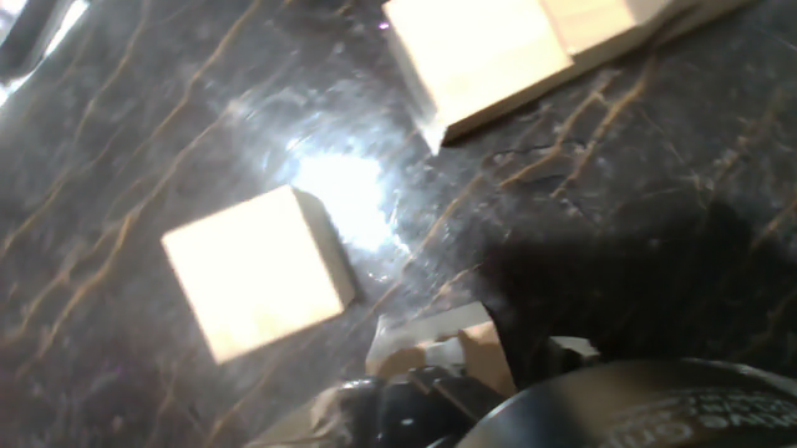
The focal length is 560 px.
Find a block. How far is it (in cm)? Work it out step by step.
Position in the image: (255, 255)
Edge pixels: (235, 205), (288, 334)
Apparent size = √((288 − 235)² + (334 − 205)²) = 139 px
Physical size ≈ 5.9 cm
Distance = focal length × physical size ÷ apparent size = 560 × 5.9 ÷ 139 = 23.8 cm
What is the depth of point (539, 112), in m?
0.297
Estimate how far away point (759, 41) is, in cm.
29.7
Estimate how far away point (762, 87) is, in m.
0.297
